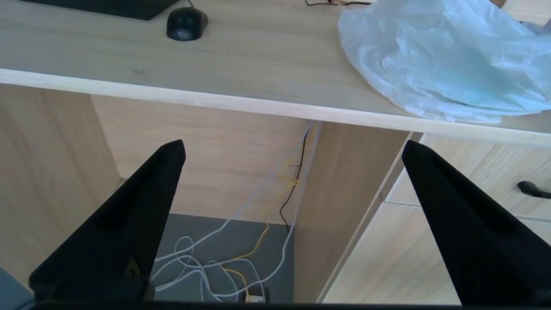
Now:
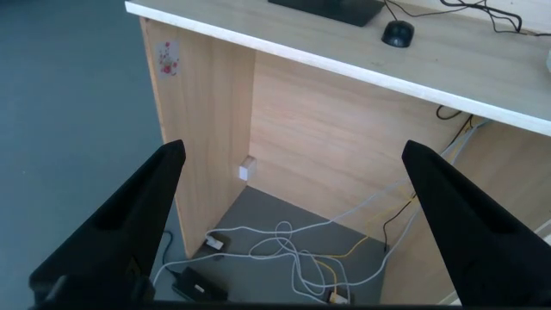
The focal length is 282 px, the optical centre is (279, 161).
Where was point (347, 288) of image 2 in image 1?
[260, 285]
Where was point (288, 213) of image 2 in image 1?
[187, 225]
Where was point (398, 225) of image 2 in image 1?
[294, 206]
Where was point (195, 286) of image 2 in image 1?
out of view
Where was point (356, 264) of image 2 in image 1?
[265, 257]
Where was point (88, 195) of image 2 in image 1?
out of view
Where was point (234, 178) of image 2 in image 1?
hidden
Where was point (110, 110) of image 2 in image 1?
out of view
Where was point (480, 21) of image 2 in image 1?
out of view
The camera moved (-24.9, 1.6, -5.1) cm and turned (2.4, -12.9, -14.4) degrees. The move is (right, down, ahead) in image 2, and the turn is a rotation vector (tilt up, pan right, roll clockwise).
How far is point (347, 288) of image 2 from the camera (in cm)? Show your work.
Same point in image 1: (260, 285)
Lens distortion: small
Without the rotation = (260, 285) rotated by (-2.4, 12.9, 14.4) degrees = (291, 298)
Disparity in x = 291 - 347 = -56 px
Pixels from centre = 291 - 279 = 12 px
Depth = (focal length × move right - pixels from centre × move ahead) / disparity = (282 × (-24.9) - 12 × (-5.1)) / (-56) = (-7021.8 - (-61.2)) / (-56) = -6960.6 / (-56) = 124.3 cm
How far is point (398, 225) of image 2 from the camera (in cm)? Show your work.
Same point in image 1: (294, 206)
Lens distortion: small
Without the rotation = (294, 206) rotated by (-2.4, 12.9, 14.4) degrees = (345, 230)
Disparity in x = 345 - 398 = -53 px
Pixels from centre = 345 - 279 = 66 px
Depth = (focal length × move right - pixels from centre × move ahead) / disparity = (282 × (-24.9) - 66 × (-5.1)) / (-53) = (-7021.8 - (-336.6)) / (-53) = -6685.2 / (-53) = 126.1 cm
